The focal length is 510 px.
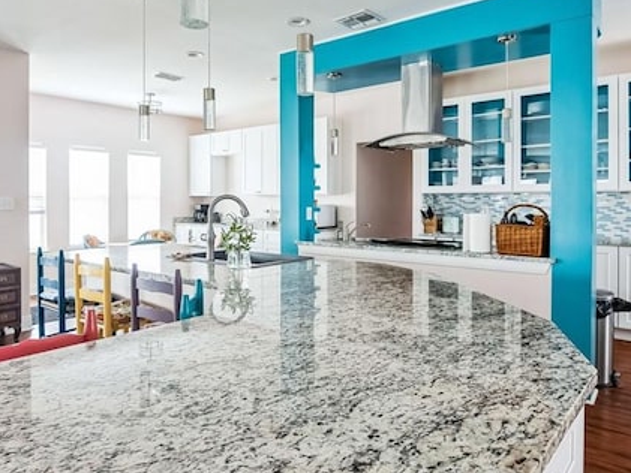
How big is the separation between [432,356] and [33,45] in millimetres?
4634

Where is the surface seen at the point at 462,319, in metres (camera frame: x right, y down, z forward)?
(0.42, 0.24, 1.51)

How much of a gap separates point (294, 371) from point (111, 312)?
218 cm

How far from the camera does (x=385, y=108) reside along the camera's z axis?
586 cm

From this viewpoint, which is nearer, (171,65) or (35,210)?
(171,65)

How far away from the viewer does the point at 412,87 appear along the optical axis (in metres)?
3.86

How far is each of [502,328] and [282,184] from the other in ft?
10.6

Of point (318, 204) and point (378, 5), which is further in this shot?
point (318, 204)

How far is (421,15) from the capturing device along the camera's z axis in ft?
11.9

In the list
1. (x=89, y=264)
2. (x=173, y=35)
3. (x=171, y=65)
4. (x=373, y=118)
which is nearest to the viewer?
(x=89, y=264)

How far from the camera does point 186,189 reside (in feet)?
26.5

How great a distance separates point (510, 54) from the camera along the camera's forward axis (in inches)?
145

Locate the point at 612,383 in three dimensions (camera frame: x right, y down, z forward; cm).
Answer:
(194, 96, 349)

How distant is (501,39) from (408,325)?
2.69 metres

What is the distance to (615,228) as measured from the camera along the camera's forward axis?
4855 mm

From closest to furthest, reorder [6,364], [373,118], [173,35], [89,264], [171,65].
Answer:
[6,364]
[89,264]
[173,35]
[171,65]
[373,118]

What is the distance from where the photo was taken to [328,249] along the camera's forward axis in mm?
4083

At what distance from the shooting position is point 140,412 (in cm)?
85

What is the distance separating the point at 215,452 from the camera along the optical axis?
2.37ft

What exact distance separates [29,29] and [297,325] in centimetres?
384

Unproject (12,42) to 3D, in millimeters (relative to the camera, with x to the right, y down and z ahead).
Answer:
(-2630, -1683, 4232)

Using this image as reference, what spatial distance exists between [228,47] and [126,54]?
1018 millimetres
